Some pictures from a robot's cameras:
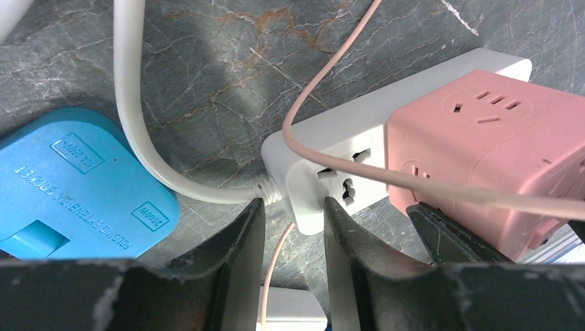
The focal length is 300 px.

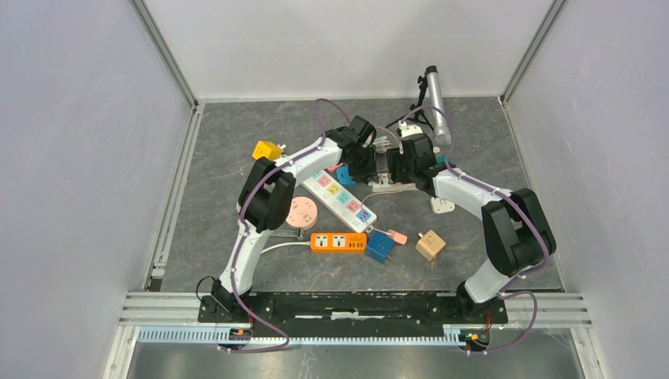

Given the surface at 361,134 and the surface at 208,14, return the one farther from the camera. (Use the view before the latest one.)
the surface at 361,134
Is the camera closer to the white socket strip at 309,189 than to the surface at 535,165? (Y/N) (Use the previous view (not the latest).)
N
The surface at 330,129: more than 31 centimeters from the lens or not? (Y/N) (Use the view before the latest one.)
N
